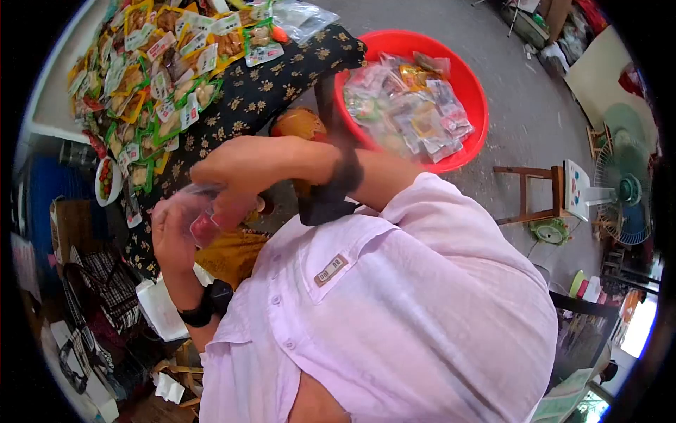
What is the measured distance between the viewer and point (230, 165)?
18.8 cm

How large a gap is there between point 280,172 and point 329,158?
51 millimetres

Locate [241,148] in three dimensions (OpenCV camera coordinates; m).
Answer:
(-0.098, -0.063, 0.192)

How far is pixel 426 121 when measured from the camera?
738 millimetres

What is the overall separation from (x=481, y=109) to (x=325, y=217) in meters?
0.87

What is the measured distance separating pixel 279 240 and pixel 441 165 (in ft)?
2.15

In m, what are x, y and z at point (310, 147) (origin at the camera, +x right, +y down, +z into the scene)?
(-0.029, -0.064, 0.205)

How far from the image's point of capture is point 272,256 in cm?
32.1

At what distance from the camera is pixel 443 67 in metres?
0.72

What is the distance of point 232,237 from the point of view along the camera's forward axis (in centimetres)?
45.2

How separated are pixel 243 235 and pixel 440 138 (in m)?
0.75

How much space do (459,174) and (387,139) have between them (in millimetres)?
407

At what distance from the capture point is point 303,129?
39.9cm

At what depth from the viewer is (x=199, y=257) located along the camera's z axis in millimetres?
413

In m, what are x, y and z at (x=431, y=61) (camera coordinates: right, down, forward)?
(0.415, -0.680, 0.735)

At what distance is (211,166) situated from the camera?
18.9 centimetres

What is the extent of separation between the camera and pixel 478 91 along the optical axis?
2.193 ft

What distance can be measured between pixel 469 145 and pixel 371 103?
0.43m
